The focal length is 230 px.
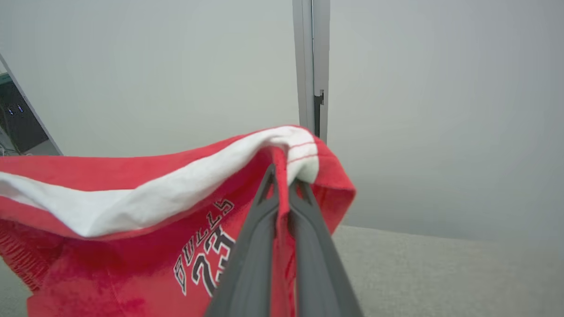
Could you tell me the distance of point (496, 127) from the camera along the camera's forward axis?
1.439 ft

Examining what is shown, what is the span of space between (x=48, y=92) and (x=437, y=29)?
1.100 m

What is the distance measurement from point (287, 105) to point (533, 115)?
493mm

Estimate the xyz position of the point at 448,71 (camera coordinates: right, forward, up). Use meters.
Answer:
(0.314, 0.413, 0.163)

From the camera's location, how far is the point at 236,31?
48.1cm

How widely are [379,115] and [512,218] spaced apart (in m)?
0.436

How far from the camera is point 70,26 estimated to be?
1.896 feet

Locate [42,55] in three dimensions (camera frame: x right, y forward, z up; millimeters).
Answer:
(-713, 656, 306)

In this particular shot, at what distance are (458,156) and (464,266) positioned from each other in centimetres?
27.8

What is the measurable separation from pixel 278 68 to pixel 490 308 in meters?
0.517

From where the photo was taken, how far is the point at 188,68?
1.826 feet

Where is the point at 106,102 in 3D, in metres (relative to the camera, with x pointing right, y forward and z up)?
(-0.530, 0.688, 0.170)

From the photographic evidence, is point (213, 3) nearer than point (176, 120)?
Yes

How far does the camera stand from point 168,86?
600 millimetres

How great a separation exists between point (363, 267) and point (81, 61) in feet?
2.814

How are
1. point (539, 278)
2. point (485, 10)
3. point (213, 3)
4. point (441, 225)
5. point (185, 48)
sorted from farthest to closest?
point (441, 225)
point (185, 48)
point (213, 3)
point (485, 10)
point (539, 278)

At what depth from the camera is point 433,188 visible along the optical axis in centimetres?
55.0

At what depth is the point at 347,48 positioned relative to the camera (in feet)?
1.449

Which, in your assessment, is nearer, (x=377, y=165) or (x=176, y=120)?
(x=377, y=165)

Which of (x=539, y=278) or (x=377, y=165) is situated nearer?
(x=539, y=278)

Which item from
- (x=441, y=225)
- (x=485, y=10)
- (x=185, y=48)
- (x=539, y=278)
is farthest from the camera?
(x=441, y=225)

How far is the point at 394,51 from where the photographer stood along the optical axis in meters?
0.422

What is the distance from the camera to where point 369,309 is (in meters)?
0.264
